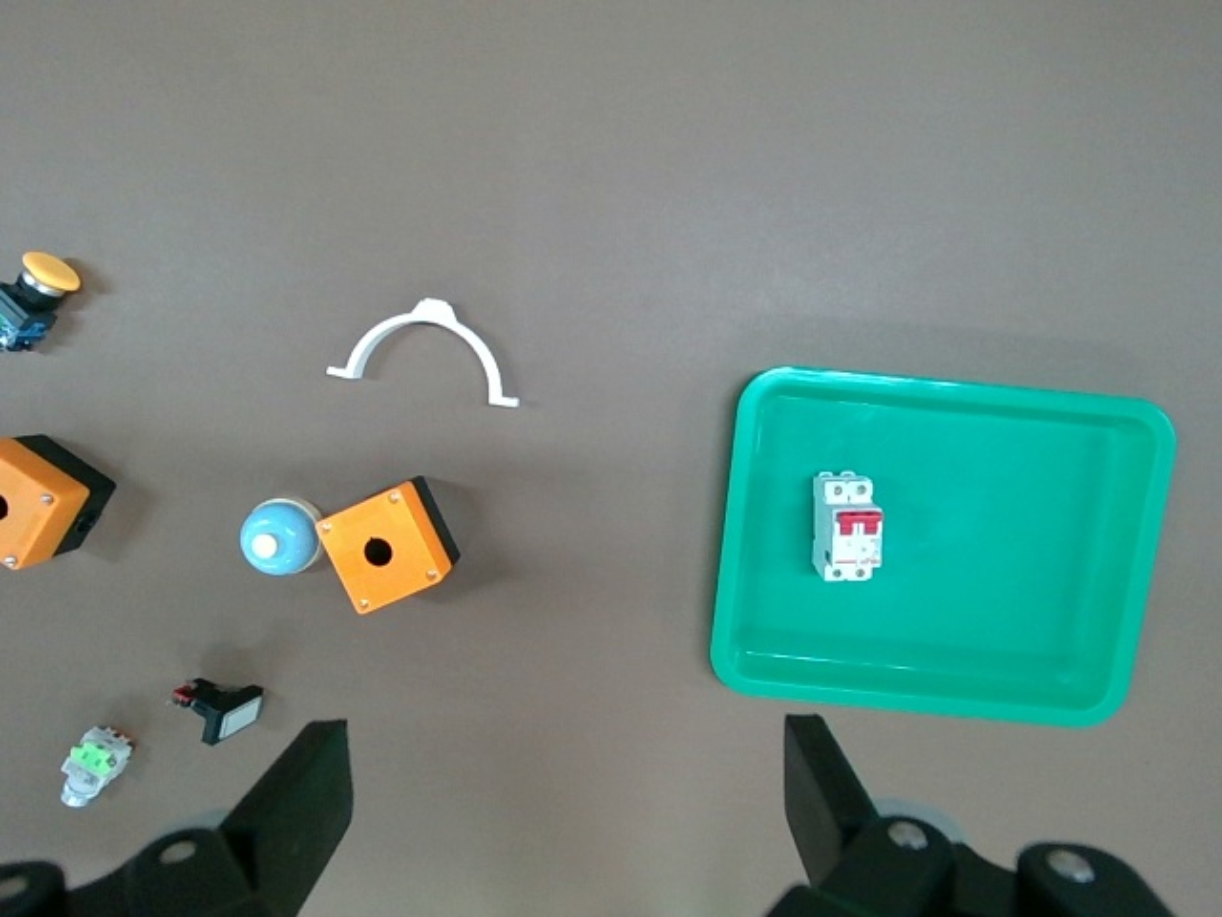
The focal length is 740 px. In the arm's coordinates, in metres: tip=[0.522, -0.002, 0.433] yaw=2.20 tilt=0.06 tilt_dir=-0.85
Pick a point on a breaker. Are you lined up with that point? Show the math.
Breaker: at (846, 554)
Where the gripper would land: (627, 469)
Error right in the picture ≈ 0.160 m
Error up in the picture ≈ -0.055 m
Picture right, in the arm's axes = (cos(yaw), sin(yaw)) = (cos(2.20), sin(2.20)) = (-0.589, 0.808)
Picture up, in the arm's axes = (-sin(yaw), cos(yaw)) = (-0.808, -0.589)
Move = error right * picture right + error up * picture up = 0.160 * (-0.589, 0.808) + (-0.055) * (-0.808, -0.589) = (-0.050, 0.162) m
Goal = tip + move = (0.522, -0.002) + (-0.050, 0.162) = (0.472, 0.160) m
Length of the move = sqrt((-0.050)^2 + 0.162^2) = 0.170 m
Lined up (within 0.02 m)? 0.170 >= 0.02, so no
